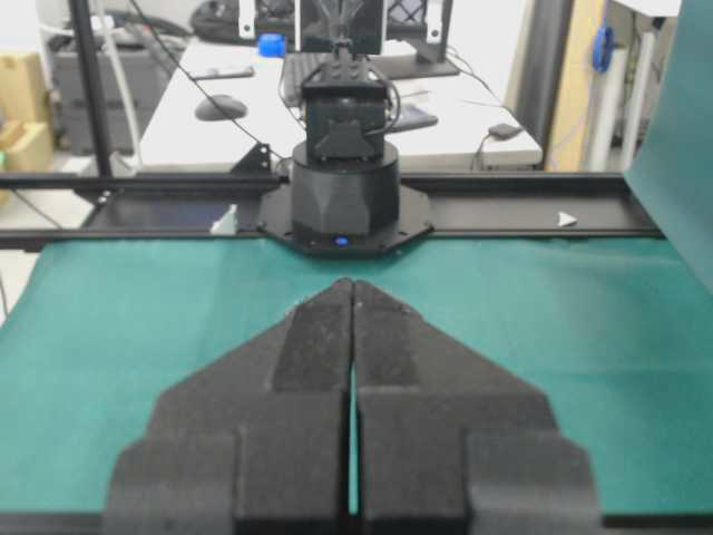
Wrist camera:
Seen from the camera, point column 116, row 264 lies at a depth of 30 inches.
The distance from point column 572, row 225 to point column 437, row 138 is 13 inches.
Measured from the camera, point column 466, row 307 is 28 inches away.
